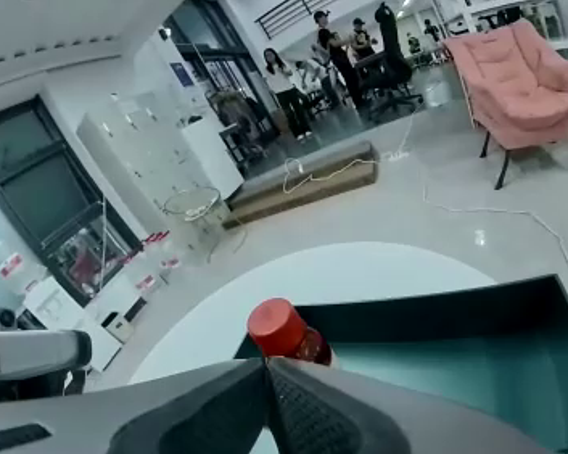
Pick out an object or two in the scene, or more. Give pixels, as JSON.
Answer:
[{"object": "pink armchair", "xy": [523, 89]}, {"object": "bottle", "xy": [279, 330]}]

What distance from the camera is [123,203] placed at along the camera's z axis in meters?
2.385

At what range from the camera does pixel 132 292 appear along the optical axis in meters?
2.246

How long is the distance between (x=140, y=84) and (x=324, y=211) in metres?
3.096

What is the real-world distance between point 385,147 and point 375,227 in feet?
4.316

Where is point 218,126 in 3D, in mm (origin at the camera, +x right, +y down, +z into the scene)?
(-1148, -1802, 4077)

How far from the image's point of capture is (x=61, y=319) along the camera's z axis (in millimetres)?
1389

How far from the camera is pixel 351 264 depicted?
12.90 inches

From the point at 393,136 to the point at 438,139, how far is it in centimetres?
45.2

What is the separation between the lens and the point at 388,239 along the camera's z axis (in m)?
1.418

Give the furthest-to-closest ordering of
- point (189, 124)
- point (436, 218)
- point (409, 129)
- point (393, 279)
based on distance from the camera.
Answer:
point (189, 124), point (409, 129), point (436, 218), point (393, 279)

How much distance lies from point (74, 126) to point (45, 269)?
161.5cm

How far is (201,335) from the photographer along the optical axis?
343mm

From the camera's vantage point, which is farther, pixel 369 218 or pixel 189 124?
pixel 189 124

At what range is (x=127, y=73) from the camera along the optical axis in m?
2.687

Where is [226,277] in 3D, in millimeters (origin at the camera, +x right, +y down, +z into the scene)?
(-492, 432, 2003)

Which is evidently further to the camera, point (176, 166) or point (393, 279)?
point (176, 166)

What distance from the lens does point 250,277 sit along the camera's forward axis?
41.0cm
